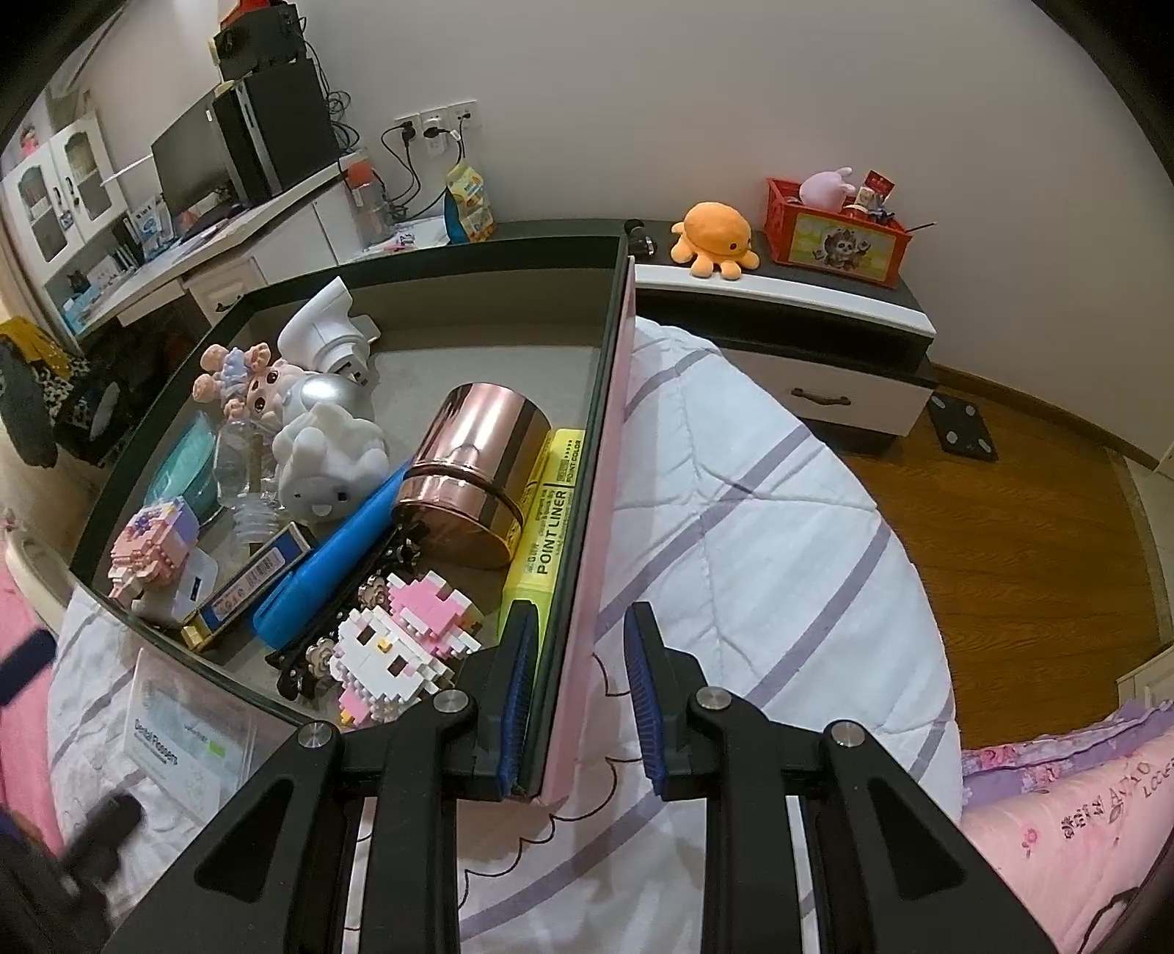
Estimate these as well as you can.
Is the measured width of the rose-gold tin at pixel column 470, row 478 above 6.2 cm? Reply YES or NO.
NO.

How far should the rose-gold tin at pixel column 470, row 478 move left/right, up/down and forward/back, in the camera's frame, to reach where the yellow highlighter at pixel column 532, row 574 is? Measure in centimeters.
right by 1.9; down by 3.1; forward by 0.6

